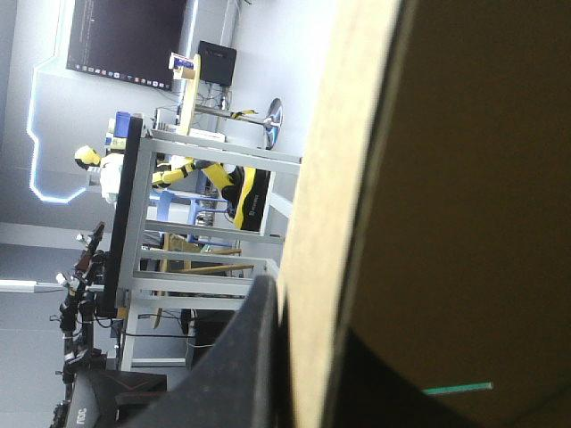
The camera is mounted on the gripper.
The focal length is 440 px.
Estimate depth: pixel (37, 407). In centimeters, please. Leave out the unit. 430.9
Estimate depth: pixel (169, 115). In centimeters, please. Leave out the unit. 618.6
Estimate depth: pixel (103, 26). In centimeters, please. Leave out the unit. 578.4
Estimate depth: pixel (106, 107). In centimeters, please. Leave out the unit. 601.5
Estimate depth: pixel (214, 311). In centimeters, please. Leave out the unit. 219.8
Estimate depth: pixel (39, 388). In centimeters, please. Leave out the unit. 449.3
